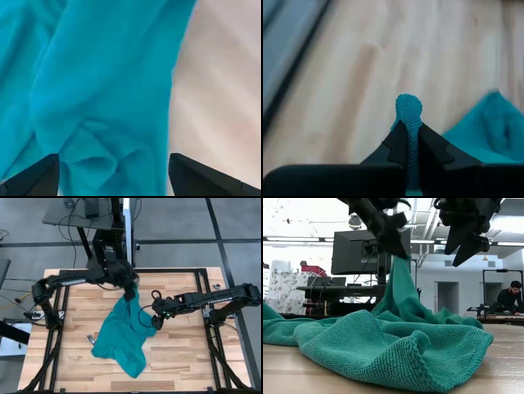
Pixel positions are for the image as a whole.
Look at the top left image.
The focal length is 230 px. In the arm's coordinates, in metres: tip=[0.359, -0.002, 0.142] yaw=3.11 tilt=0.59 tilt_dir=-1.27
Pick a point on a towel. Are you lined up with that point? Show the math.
Towel: at (98, 167)
Going straight down, the gripper lands at: (135, 167)
Offset right in the image ≈ -0.040 m
Offset up in the image ≈ 0.001 m
Image right, in the arm's axes = (cos(yaw), sin(yaw)) = (cos(3.11), sin(3.11)) = (-1.000, 0.032)
Image up, in the arm's axes = (-sin(yaw), cos(yaw)) = (-0.032, -1.000)
Move = offset right × image right + offset up × image up = -0.040 × (-1.000, 0.032) + 0.001 × (-0.032, -1.000) = (0.040, -0.002) m
New position = tip + move = (0.359, -0.002) + (0.040, -0.002) = (0.399, -0.004) m
Length of the move = √(0.040² + (-0.002)²) = 0.040 m
Lined up (within 0.02 m)? 0.040 ≥ 0.02, so no
